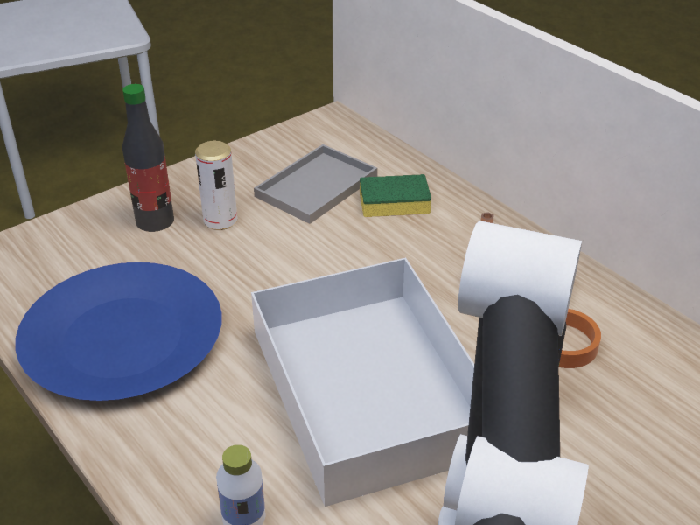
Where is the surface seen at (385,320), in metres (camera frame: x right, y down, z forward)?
(0.049, 0.080, 1.268)

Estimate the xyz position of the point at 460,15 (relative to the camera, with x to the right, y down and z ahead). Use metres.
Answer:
(0.167, -0.374, 1.397)

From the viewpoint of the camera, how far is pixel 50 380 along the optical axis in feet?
3.805

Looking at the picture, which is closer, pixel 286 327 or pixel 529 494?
pixel 529 494

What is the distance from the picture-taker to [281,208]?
4.841ft

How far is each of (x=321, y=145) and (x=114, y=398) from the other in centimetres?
64.1

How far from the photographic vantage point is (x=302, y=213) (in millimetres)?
1447

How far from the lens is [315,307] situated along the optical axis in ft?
4.140

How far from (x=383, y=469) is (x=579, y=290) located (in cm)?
45.5

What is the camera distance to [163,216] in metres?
1.423

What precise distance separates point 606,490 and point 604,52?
2647mm

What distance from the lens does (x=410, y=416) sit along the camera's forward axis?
1.133m

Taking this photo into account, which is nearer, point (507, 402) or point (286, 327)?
point (507, 402)

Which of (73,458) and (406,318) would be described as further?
(406,318)

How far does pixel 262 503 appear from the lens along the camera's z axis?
1000 mm

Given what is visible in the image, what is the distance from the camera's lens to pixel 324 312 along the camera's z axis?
1273 mm

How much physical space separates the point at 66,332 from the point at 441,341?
19.86 inches
